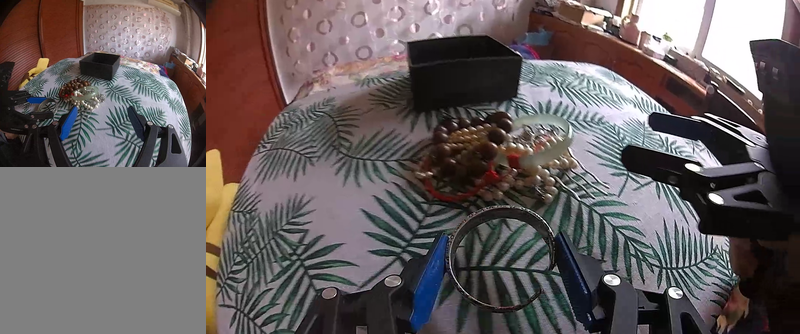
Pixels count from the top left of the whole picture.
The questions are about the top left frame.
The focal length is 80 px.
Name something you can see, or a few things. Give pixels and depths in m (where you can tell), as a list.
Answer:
- yellow cushion (34, 70)
- pale green bangle (88, 92)
- round table (141, 102): 0.193 m

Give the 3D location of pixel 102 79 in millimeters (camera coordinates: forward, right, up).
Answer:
(277, 0, 25)

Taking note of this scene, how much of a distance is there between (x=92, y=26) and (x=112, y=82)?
7.328ft

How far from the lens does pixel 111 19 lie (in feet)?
4.78

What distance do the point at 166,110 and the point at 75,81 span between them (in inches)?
11.55

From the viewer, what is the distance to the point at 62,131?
0.06 meters

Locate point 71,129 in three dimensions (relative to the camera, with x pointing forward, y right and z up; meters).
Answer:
(0.139, -0.063, -0.088)

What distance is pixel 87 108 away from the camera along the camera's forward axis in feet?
0.56

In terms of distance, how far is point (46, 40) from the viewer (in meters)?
0.64

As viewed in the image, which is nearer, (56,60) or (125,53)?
(56,60)

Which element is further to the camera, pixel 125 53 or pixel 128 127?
pixel 125 53

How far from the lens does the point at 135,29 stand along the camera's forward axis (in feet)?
4.68

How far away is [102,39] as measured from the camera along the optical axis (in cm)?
188.6

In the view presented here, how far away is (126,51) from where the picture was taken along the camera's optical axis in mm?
1880

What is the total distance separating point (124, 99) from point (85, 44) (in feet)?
7.92

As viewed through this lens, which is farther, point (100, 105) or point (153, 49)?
point (153, 49)

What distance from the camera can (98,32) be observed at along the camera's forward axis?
1.79 m

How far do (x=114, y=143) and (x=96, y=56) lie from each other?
1.138 feet
